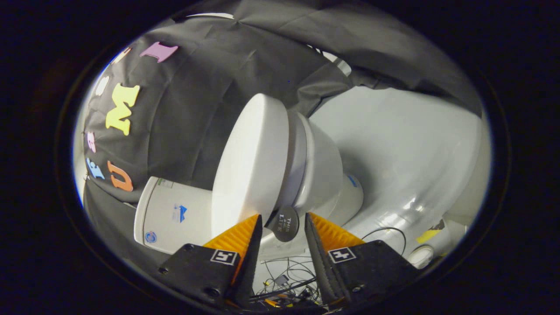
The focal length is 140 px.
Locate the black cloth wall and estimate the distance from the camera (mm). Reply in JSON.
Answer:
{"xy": [197, 100], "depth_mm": 693}

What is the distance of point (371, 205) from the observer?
32.3 centimetres

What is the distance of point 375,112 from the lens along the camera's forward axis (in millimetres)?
441

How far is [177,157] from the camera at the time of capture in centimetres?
82.9

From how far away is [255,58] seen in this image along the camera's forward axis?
0.629 m

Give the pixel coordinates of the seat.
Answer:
[299,153]

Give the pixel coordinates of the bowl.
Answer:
(323, 175)

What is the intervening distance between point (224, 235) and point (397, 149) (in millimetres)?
465

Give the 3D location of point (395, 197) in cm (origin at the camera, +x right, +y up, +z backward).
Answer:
(29.6, -11.3, -27.3)

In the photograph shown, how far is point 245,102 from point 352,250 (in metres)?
0.975

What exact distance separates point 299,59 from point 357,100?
19.20 inches

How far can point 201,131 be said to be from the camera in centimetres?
83.2

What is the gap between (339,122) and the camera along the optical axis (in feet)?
1.980

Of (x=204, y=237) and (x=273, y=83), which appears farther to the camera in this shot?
(x=273, y=83)

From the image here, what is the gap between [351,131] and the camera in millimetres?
525

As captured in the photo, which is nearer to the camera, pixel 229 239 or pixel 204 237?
pixel 229 239

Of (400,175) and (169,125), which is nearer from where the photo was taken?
(400,175)

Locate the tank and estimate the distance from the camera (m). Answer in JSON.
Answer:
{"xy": [175, 214], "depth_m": 0.355}

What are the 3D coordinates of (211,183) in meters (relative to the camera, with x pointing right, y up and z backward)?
(-0.639, -0.238, -1.105)

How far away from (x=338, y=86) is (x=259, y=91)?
1.653ft

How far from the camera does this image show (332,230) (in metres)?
0.102

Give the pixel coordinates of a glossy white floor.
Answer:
[415, 144]
